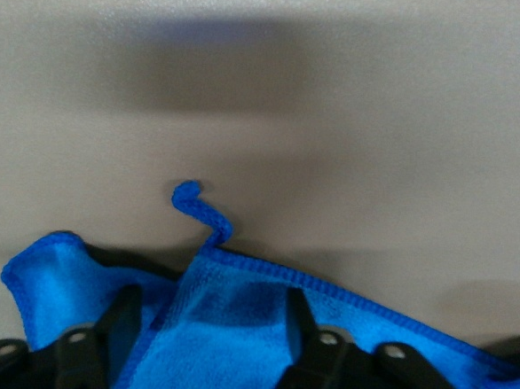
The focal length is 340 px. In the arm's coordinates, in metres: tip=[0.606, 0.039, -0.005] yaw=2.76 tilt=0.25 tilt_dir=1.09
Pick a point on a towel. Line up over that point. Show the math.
Towel: pixel (236, 287)
Where the gripper would land: (215, 302)
Gap right in the picture: about 0.010 m
Gap up in the picture: about 0.015 m
Picture right, in the arm's axes = (cos(yaw), sin(yaw)) = (cos(2.76), sin(2.76)) = (-0.928, 0.372)
Picture up, in the arm's axes = (-sin(yaw), cos(yaw)) = (-0.372, -0.928)
Move = gap right * picture right + gap up * picture up = 0.010 * (-0.928, 0.372) + 0.015 * (-0.372, -0.928) = (-0.015, -0.010) m
Goal = tip + move = (0.606, 0.039) + (-0.015, -0.010) = (0.591, 0.029) m
Distance to move = sqrt((-0.015)^2 + (-0.010)^2) = 0.018 m
Already lined up (within 0.02 m)? 0.018 < 0.02, so yes
